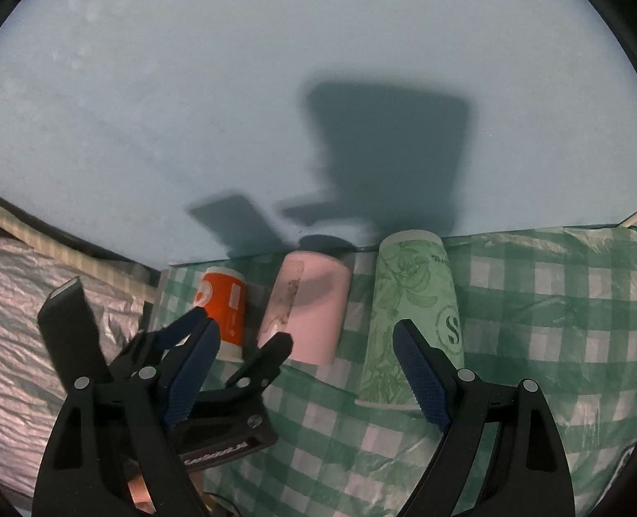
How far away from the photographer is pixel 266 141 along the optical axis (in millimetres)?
140

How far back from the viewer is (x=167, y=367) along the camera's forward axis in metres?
0.07

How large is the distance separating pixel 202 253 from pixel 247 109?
0.31 m

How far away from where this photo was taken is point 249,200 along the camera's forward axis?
211 millimetres

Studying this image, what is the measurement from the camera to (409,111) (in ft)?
0.35

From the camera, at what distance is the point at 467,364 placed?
0.586ft

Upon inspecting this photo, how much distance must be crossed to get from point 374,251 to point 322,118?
0.555ft

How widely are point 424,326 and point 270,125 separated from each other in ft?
0.50

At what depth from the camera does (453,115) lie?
10.1cm

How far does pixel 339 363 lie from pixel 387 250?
124 millimetres

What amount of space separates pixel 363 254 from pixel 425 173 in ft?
0.44

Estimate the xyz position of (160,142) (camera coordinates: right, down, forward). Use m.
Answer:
(-0.111, -0.083, 0.140)

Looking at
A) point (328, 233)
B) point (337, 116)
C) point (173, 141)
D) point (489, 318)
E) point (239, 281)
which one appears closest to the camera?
point (337, 116)

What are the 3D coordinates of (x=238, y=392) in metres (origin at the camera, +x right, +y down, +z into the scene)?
(-0.039, 0.067, 0.110)

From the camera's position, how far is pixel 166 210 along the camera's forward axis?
9.66 inches

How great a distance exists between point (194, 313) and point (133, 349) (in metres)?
0.07

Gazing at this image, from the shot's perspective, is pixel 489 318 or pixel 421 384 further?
pixel 489 318

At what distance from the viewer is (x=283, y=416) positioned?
244mm

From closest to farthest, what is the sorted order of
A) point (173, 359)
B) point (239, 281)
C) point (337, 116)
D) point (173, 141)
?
point (173, 359), point (337, 116), point (173, 141), point (239, 281)

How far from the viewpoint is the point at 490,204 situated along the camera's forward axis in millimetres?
162

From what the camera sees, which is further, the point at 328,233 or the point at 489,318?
the point at 328,233

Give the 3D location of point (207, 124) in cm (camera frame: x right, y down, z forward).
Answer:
(-6.6, -8.1, 12.7)

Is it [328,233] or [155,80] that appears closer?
[155,80]
